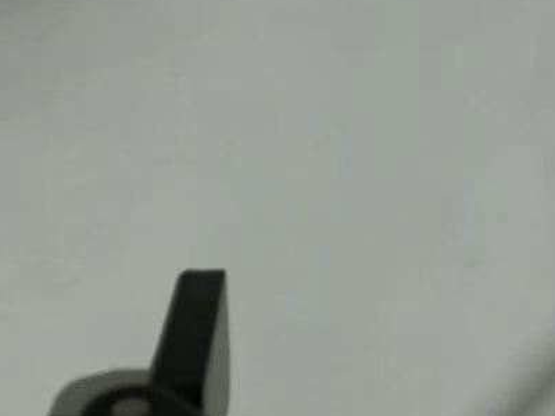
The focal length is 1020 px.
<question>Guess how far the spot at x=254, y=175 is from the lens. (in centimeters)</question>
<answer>I'd say 34.2 cm.</answer>
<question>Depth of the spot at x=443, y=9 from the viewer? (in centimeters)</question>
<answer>39.6 cm, roughly.</answer>
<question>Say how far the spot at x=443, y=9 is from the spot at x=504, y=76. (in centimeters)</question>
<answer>I get 5.7 cm.</answer>
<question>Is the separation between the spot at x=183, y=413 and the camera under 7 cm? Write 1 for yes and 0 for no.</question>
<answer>0</answer>
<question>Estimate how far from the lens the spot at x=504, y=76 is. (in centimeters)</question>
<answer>Maybe 43.6 cm.</answer>
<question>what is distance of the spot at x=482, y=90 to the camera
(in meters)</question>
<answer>That's 0.427 m.</answer>
